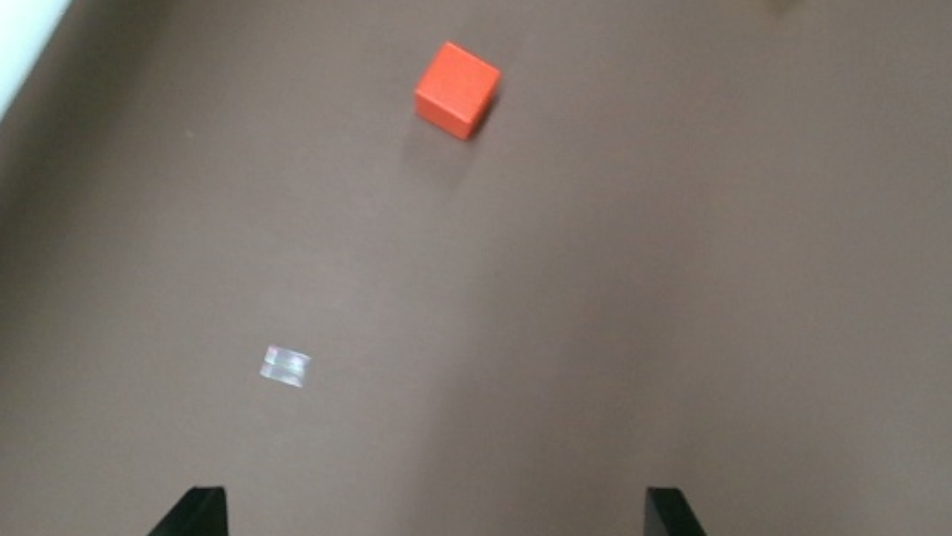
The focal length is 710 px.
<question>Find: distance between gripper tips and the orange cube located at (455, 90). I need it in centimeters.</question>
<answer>40.7 centimeters</answer>
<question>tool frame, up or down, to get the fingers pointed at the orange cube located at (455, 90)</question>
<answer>up</answer>
